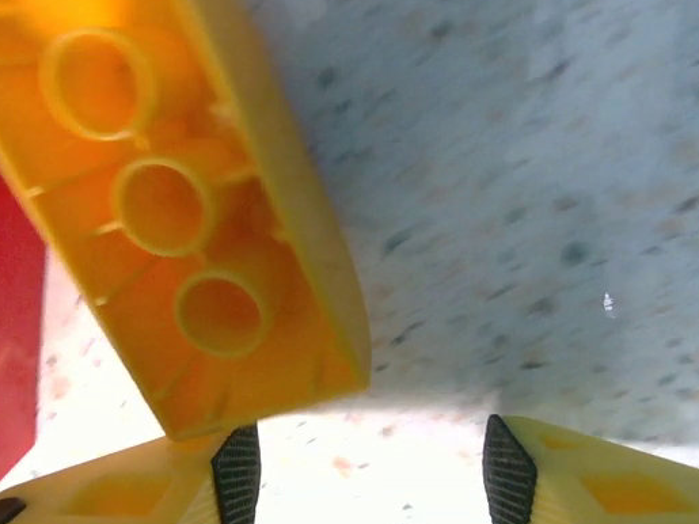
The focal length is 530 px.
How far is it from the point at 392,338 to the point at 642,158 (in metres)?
0.049

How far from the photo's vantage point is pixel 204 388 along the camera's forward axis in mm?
75

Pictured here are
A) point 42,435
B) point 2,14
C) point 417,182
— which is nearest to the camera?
point 2,14

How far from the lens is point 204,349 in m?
0.069

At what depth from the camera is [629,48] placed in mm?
71

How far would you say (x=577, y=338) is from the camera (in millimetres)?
89

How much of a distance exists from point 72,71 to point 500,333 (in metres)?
0.073

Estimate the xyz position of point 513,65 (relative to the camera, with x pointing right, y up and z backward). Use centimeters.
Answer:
(2.3, 2.8, -7.4)

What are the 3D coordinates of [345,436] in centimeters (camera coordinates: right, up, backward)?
(-0.1, -3.4, -10.4)

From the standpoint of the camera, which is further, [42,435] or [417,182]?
[42,435]

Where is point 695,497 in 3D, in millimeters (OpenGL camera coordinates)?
(41, -28, -62)

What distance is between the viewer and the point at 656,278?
83 mm

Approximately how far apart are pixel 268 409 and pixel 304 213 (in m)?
0.026

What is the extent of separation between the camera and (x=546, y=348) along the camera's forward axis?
0.297 ft

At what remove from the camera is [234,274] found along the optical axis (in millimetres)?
65

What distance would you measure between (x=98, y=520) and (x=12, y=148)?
4.4 cm

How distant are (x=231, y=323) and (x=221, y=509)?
26 millimetres

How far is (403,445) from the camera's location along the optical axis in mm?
103

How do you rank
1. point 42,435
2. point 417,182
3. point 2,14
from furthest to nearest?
point 42,435, point 417,182, point 2,14

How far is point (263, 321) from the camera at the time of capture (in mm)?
66

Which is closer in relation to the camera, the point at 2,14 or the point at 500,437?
the point at 2,14

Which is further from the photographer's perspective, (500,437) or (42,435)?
(42,435)

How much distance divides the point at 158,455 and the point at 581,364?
69 mm
